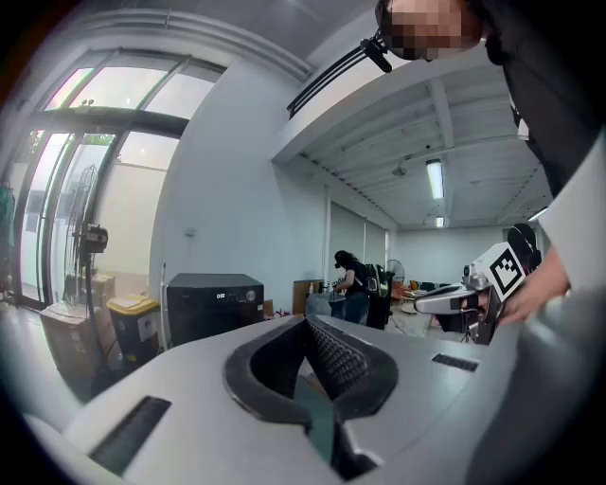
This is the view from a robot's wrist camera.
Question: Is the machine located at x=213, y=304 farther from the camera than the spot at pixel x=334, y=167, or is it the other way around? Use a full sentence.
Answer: Between the machine located at x=213, y=304 and the spot at pixel x=334, y=167, the greater distance from the camera belongs to the spot at pixel x=334, y=167.

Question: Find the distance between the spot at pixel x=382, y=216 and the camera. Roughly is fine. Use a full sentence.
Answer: Seen from the camera, the spot at pixel x=382, y=216 lies at a depth of 410 cm.

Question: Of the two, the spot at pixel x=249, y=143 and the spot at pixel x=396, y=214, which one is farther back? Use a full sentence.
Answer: Ranking the spot at pixel x=249, y=143 and the spot at pixel x=396, y=214 by depth, the farther comes out as the spot at pixel x=396, y=214.

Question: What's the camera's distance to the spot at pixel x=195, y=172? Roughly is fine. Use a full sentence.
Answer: The distance between the lens and the spot at pixel x=195, y=172 is 126 cm.

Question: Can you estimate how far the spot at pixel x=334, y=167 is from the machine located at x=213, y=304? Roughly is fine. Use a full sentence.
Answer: The 3D distance between the machine located at x=213, y=304 and the spot at pixel x=334, y=167 comes to 262 cm.

